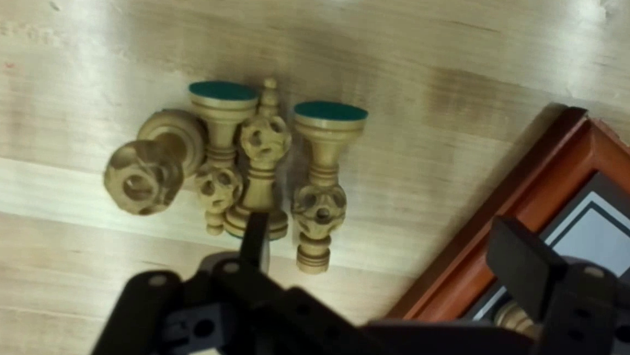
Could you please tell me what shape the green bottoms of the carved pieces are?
The green bottoms are round, appearing as ovals from this angle.
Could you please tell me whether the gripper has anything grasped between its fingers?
No, the black fingers are spread apart with nothing grasped between them.
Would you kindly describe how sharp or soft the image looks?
The image looks somewhat soft and slightly blurry.
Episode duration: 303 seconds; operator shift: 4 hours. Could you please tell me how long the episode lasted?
303 seconds
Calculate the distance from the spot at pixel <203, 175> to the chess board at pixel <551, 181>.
About 155 millimetres, straight-line.
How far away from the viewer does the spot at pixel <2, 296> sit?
Around 198 millimetres.
